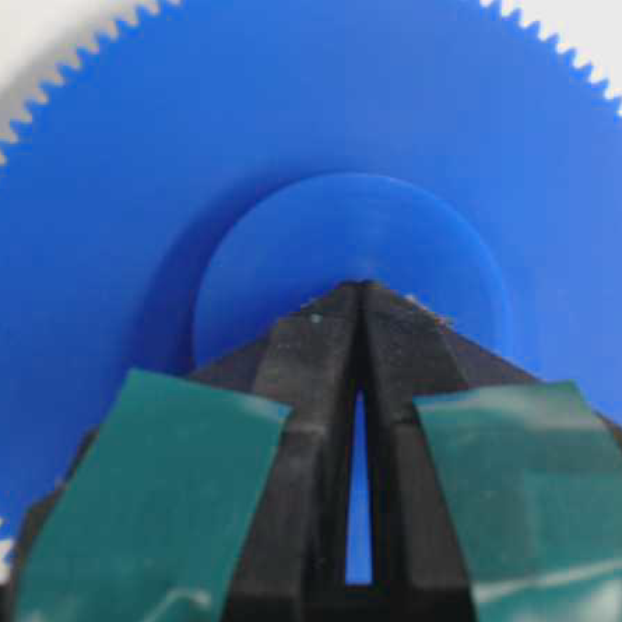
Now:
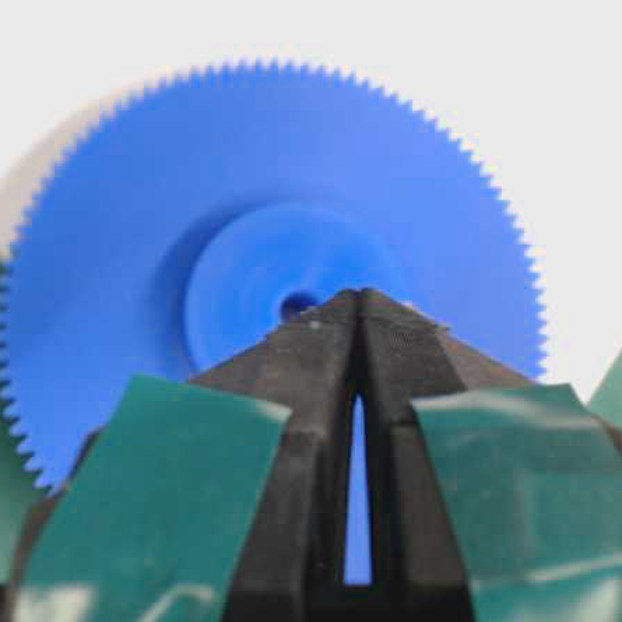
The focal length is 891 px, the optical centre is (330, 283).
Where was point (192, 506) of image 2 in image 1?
on the gripper
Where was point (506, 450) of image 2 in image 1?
on the gripper
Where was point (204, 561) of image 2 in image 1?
on the gripper
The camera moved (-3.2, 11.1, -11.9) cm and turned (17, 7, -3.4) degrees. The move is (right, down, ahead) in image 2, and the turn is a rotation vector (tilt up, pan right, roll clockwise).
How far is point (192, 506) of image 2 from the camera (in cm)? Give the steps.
Same point in image 1: it moves with the camera, so can't triangulate
Estimated depth ≈ 7.0 cm
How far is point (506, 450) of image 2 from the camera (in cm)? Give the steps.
Same point in image 1: it moves with the camera, so can't triangulate
Estimated depth ≈ 7.8 cm
